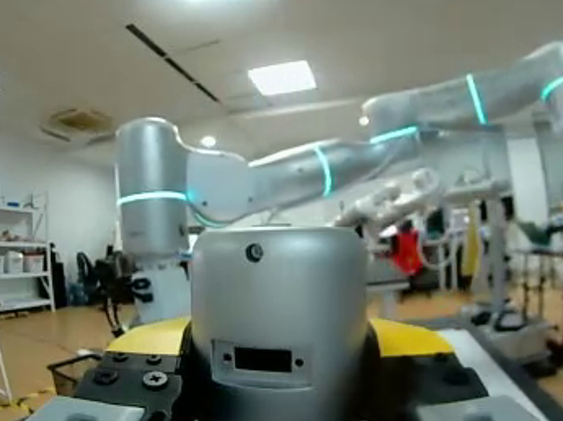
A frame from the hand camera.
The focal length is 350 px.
Estimate how far from the lens the spot at (268, 87) is. [m] A rough figure will do. Answer in a sentence.
Judging by eye, the spot at (268, 87) is 3.6 m from the camera.

Would you say the spot at (35, 28) is behind the spot at (444, 240), depth-wise, from the camera's view? True or false?
False.

Which is farther away in this picture, the spot at (90, 57) or the spot at (398, 84)? Answer in a sentence.
From the camera's viewpoint, the farther of the spot at (90, 57) and the spot at (398, 84) is the spot at (398, 84).

Nearer to camera: the spot at (196, 92), or the spot at (235, 66)? Answer in a sentence.
Of the two, the spot at (196, 92) and the spot at (235, 66), the one nearest the camera is the spot at (235, 66).

Give me the direct distance from the spot at (35, 28) to the spot at (268, 87). [m] A rough figure will do. Answer in a sentence.
The distance from the spot at (35, 28) to the spot at (268, 87) is 2.5 m.

